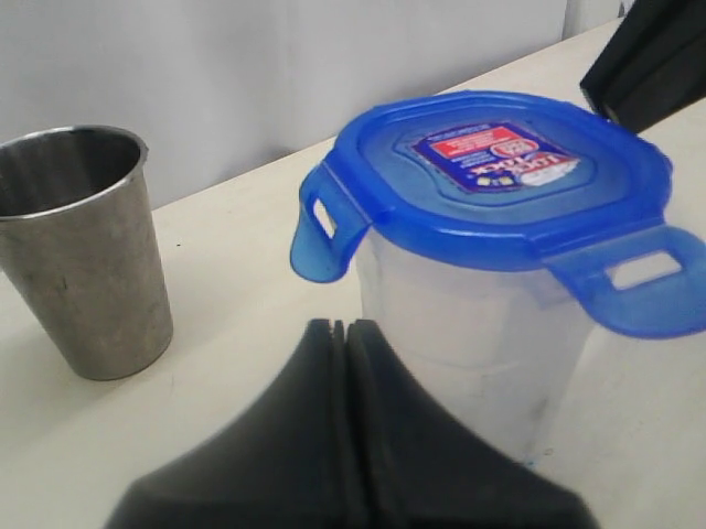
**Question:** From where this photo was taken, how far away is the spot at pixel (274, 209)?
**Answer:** 44.1 cm.

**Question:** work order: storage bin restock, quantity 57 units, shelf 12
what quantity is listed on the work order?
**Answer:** 57 units

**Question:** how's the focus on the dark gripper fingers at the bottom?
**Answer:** they look blurry and out of focus, especially toward the bottom edge.

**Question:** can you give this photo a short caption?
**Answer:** metal cup and blue-lidded container on a table

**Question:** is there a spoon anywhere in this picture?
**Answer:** no, there isn't

